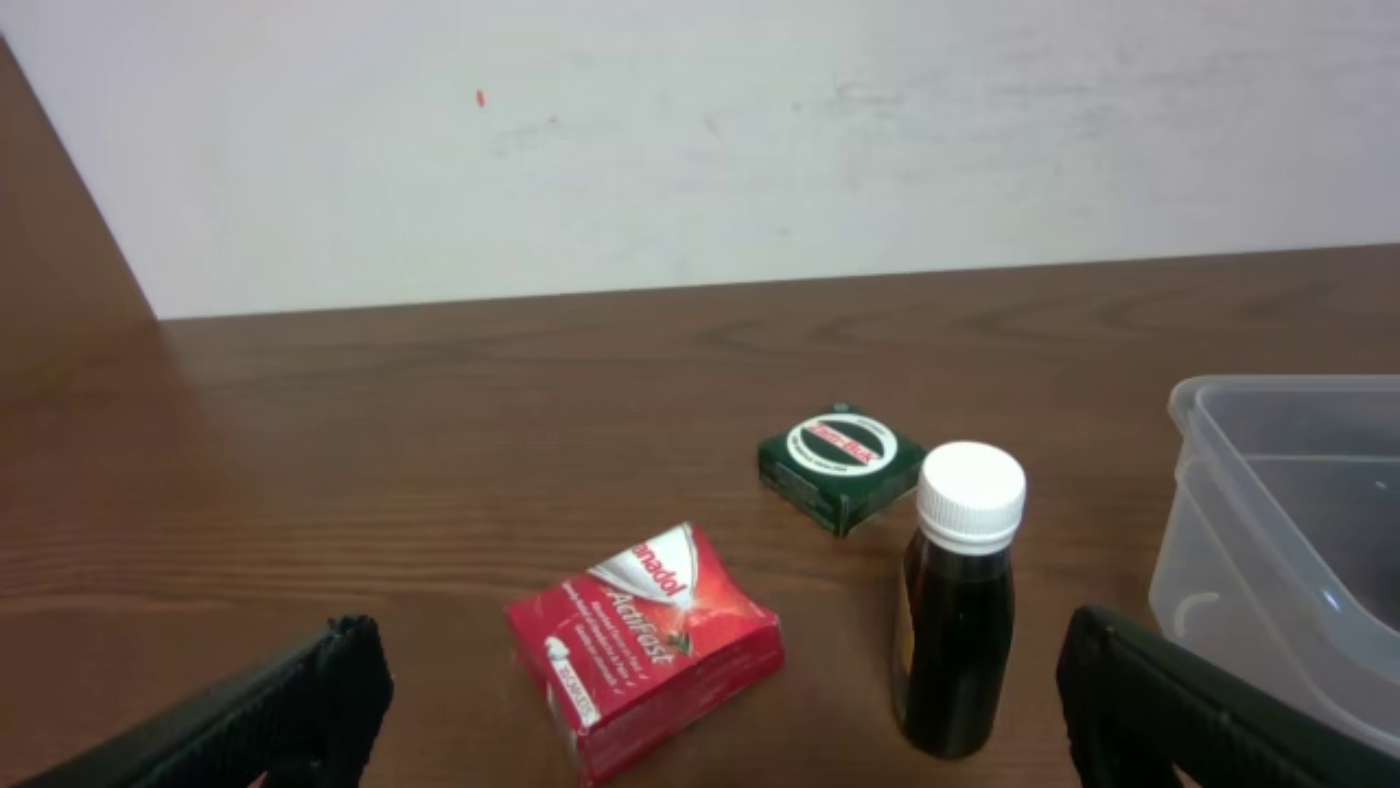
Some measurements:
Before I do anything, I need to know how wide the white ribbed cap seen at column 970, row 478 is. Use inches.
1.1 inches
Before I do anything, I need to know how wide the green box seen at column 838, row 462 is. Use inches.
2.5 inches
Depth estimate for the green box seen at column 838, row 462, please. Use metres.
0.357 metres
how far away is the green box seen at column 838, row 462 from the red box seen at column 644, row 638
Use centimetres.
14.2 centimetres
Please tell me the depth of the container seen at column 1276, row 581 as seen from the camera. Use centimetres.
20.8 centimetres
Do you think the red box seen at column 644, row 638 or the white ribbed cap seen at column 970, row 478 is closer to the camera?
the white ribbed cap
